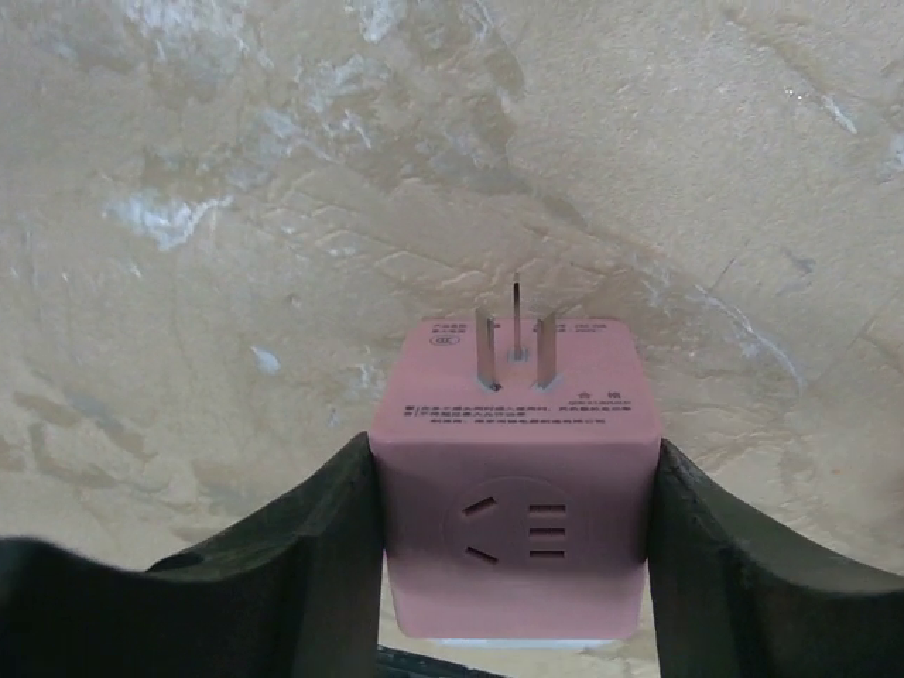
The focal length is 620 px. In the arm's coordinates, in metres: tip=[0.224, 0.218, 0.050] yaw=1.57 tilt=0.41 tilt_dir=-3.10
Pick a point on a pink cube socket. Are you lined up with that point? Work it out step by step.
Pink cube socket: at (516, 458)
Going straight down, the gripper lands at: (521, 455)
Error right in the picture ~ 0.000 m
Error up in the picture ~ 0.015 m
Picture right, in the arm's axes = (cos(yaw), sin(yaw)) = (cos(1.57), sin(1.57)) = (0.001, 1.000)
Picture up, in the arm's axes = (-sin(yaw), cos(yaw)) = (-1.000, 0.001)
Move = error right * picture right + error up * picture up = 0.000 * (0.001, 1.000) + 0.015 * (-1.000, 0.001) = (-0.015, 0.000) m
Target = tip + move = (0.224, 0.218) + (-0.015, 0.000) = (0.209, 0.218) m
Length of the move = sqrt((-0.015)**2 + 0.000**2) = 0.015 m
Lined up (within 0.02 m)? 0.015 < 0.02, so yes
